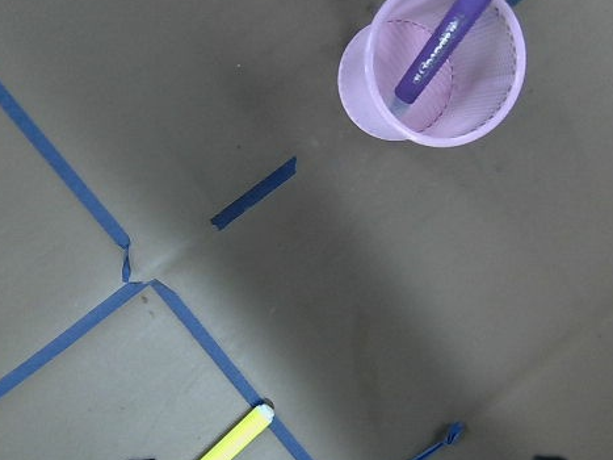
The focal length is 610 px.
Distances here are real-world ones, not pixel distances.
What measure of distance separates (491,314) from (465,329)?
23mm

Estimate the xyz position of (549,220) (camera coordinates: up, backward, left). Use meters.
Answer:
(0.007, -0.456, -0.182)

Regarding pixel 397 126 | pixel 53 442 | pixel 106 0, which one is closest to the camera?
pixel 397 126

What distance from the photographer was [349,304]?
0.445 meters

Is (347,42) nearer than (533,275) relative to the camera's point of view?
Yes

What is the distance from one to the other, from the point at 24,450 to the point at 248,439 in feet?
0.525

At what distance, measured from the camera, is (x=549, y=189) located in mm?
453

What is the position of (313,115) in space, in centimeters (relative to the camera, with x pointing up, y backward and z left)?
(8.0, -42.3, -0.5)

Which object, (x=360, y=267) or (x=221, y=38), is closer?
(x=221, y=38)

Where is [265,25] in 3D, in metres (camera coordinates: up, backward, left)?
(0.137, -0.410, 0.027)

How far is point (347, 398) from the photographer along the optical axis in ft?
1.494

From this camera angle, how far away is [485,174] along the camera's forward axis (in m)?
0.445

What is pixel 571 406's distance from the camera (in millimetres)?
481

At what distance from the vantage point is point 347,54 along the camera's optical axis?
1.322 ft

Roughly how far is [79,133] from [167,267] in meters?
0.107

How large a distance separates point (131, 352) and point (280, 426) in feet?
0.401

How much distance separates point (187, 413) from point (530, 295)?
10.73 inches

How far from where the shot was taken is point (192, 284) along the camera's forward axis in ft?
1.404

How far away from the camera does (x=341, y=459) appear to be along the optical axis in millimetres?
462

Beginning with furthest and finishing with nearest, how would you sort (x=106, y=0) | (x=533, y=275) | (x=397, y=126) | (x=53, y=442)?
(x=533, y=275) → (x=53, y=442) → (x=106, y=0) → (x=397, y=126)

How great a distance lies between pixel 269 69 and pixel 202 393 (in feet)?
0.772

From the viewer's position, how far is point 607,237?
464 millimetres

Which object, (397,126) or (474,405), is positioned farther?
(474,405)
